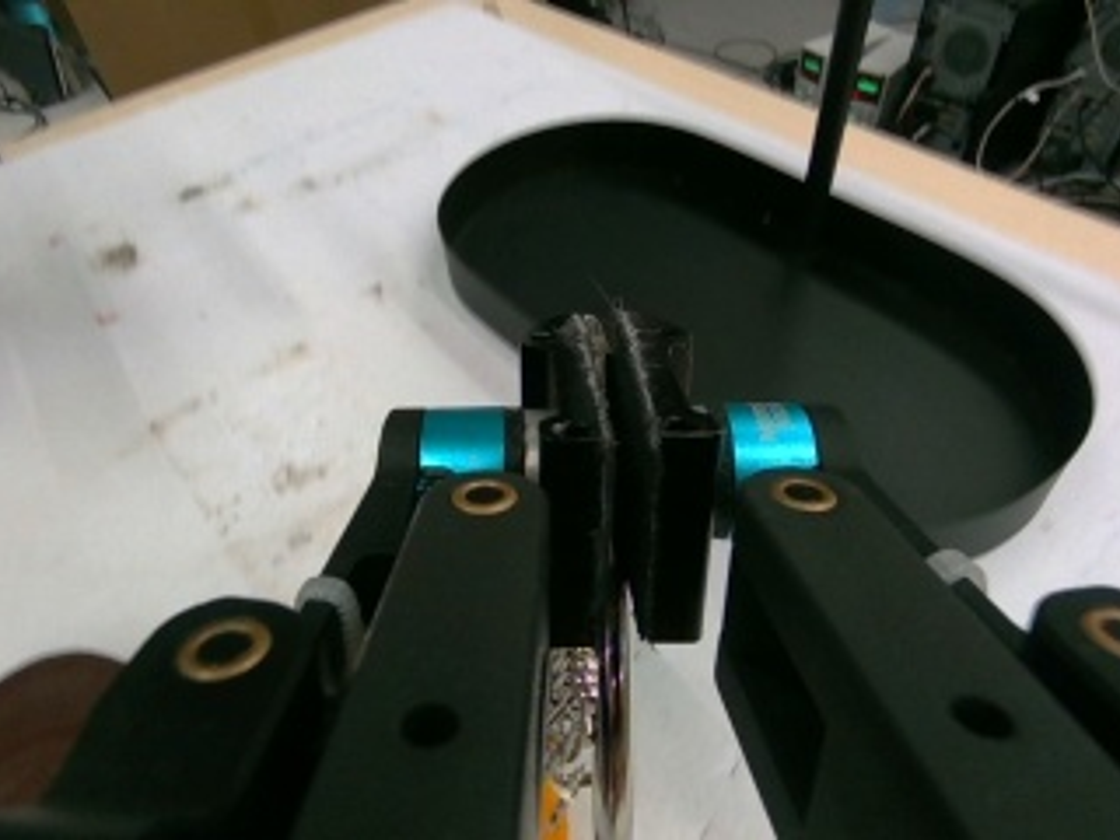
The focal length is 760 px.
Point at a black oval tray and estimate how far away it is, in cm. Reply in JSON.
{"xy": [617, 211], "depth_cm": 40.1}
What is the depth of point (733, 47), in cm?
199.2
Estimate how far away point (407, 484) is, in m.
0.09
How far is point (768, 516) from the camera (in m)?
0.07
